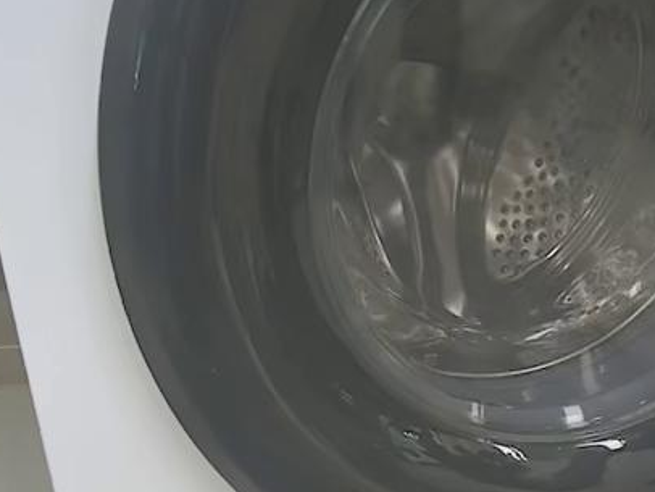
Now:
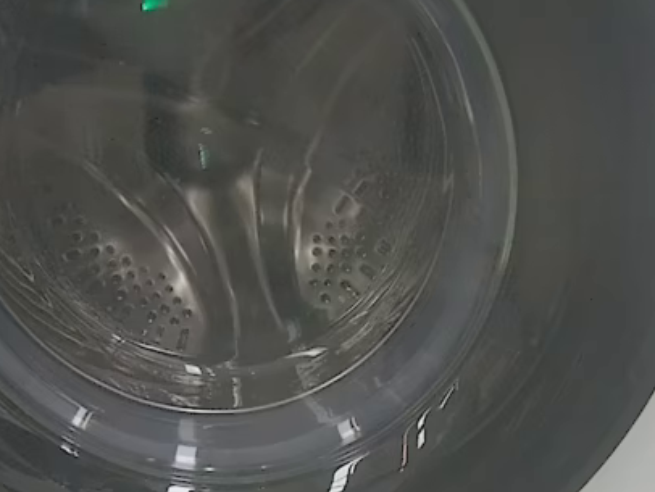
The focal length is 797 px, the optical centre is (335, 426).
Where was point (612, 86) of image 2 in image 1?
out of view
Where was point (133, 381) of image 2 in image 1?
[440, 345]
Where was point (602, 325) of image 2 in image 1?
out of view
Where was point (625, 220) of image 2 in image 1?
out of view
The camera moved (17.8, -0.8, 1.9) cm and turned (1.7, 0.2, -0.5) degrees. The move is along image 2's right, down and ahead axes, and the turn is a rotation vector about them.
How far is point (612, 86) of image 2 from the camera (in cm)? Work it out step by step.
Match in image 1: out of view, so can't triangulate
Depth by eye: about 34.6 cm
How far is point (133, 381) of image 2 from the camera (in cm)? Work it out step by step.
Match in image 1: (440, 345)
Lens distortion: small
Without the rotation = (440, 345) rotated by (-1.7, -0.2, 0.5) degrees = (438, 370)
Disparity in x = 438 - 133 = 305 px
Pixels from centre = 438 - 335 = 103 px
Depth = (focal length * move right - pixels from centre * move ahead) / disparity = (797 * 17.8 - 103 * 1.9) / 305 = (14186.6 - 195.7) / 305 = 13990.9 / 305 = 45.9 cm
